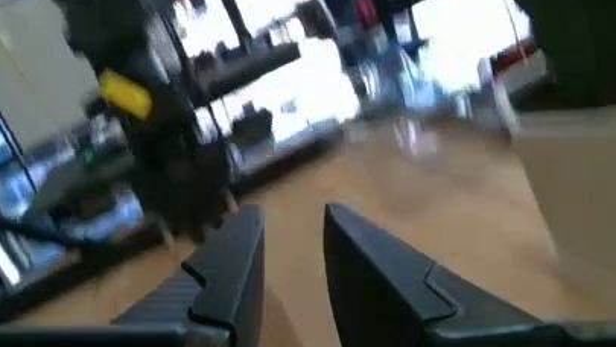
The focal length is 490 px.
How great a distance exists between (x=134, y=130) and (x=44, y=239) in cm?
42.3

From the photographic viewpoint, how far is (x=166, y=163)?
1.258ft

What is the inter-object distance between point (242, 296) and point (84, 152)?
148.9 centimetres

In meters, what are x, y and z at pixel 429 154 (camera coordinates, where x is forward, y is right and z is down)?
(0.650, 0.152, -0.025)

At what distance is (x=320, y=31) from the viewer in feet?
9.671

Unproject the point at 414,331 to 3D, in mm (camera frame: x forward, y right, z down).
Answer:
(66, 13, 20)

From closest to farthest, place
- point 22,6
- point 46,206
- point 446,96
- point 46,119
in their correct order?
point 446,96
point 46,206
point 22,6
point 46,119

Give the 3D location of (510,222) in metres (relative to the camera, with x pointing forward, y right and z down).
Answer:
(0.456, 0.174, 0.042)

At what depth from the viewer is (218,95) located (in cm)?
116.0

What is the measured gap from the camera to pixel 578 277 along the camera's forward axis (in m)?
0.351

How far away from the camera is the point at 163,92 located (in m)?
0.355

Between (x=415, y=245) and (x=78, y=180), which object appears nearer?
(x=415, y=245)

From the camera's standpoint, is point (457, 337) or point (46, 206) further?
point (46, 206)

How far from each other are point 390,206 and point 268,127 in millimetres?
204

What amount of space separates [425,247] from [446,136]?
24.9cm

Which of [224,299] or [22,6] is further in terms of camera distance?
[22,6]

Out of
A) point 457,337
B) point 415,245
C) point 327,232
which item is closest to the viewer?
point 457,337

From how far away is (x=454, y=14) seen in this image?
3.092 meters

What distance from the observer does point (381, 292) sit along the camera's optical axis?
0.248 feet

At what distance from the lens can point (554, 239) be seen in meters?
0.351

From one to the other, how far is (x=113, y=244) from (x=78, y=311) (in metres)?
0.121

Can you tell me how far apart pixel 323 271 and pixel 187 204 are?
0.174 m

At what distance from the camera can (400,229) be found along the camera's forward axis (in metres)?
0.517
